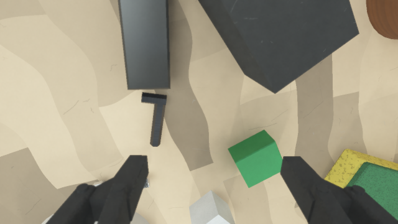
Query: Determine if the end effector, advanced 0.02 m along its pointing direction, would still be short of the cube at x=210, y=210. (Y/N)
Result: Y
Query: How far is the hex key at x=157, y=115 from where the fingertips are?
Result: Around 6 cm, I'd say.
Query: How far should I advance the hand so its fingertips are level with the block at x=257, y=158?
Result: The block at x=257, y=158 is 4 cm ahead.
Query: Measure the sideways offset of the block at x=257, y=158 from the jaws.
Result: 4 cm to the right.
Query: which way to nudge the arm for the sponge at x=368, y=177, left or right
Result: Pretty sure it's right.
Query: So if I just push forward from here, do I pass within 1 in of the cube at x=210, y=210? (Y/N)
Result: N
